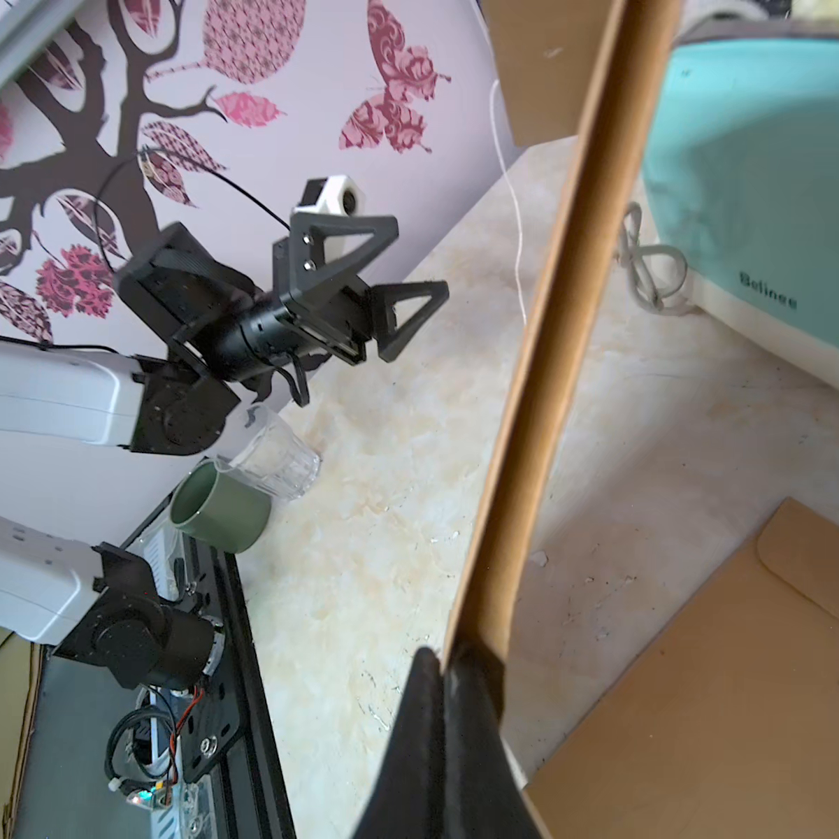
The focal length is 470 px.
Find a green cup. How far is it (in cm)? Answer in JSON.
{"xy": [219, 511], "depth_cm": 51.9}
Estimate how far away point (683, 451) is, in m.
0.342
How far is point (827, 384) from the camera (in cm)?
31.6
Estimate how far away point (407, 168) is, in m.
0.710
